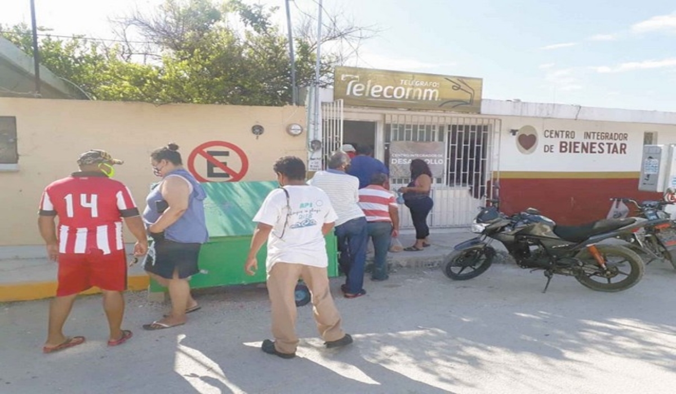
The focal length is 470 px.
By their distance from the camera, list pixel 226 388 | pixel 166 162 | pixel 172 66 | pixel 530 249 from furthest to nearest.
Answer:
pixel 172 66 → pixel 530 249 → pixel 166 162 → pixel 226 388

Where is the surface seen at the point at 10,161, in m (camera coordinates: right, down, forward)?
(-4.18, -0.46, 6.02)

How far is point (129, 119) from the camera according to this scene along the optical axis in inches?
247

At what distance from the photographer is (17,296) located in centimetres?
475

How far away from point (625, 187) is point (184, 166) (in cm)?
850

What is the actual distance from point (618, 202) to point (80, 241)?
9.45 metres

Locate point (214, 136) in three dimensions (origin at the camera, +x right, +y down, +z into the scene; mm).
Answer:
(-1732, -848, 6605)

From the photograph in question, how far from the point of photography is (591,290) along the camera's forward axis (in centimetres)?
520

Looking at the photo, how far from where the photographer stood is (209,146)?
21.6 ft

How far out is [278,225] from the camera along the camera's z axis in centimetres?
327

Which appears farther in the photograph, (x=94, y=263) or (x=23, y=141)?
(x=23, y=141)

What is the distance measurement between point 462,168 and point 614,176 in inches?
137

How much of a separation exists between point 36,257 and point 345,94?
4.59 meters

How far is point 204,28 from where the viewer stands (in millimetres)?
9891

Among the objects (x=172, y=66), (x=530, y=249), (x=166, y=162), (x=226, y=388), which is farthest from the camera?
(x=172, y=66)

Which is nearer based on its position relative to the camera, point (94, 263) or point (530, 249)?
point (94, 263)

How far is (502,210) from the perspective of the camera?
856 centimetres

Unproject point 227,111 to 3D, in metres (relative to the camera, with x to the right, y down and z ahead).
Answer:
(-1.55, -1.20, 6.61)

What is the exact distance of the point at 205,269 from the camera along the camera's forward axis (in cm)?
449

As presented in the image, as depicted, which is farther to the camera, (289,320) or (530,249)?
(530,249)

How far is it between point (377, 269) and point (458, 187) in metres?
3.41

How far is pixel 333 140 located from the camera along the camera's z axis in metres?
7.16

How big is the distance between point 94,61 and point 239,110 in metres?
6.56
